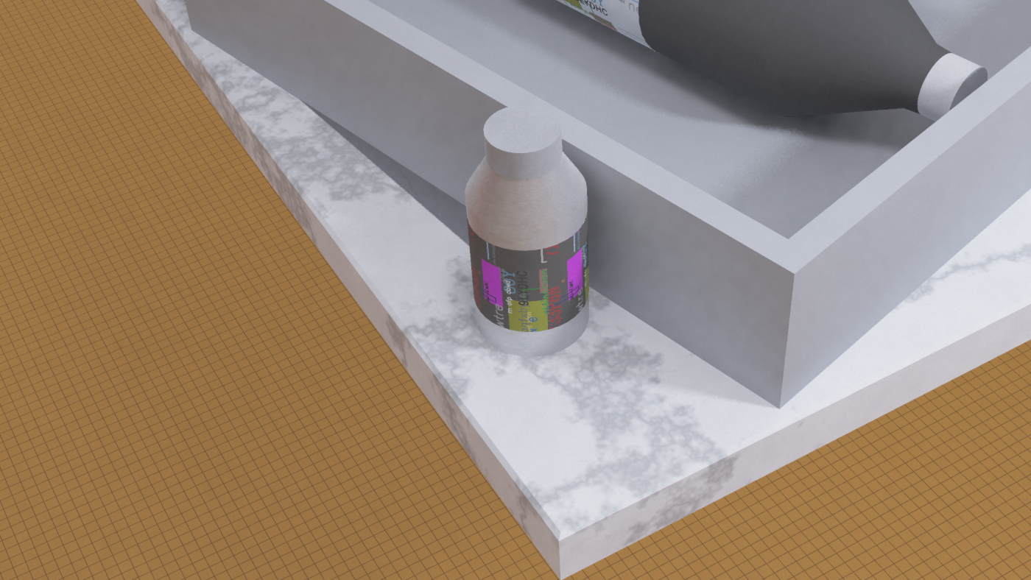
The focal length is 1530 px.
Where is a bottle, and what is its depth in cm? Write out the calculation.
Position in the image: (528, 235)
Edge pixels: (468, 232), (587, 228)
Span in pixels = sqrt((587 - 468)**2 + (232 - 228)**2) = 119 px
True span ~ 4.7 cm
Depth = focal length * true span / span in pixels = 1530 * 4.7 / 119 = 60.4 cm
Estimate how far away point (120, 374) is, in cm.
179.1
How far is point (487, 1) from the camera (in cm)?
82.8
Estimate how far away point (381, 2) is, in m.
0.832
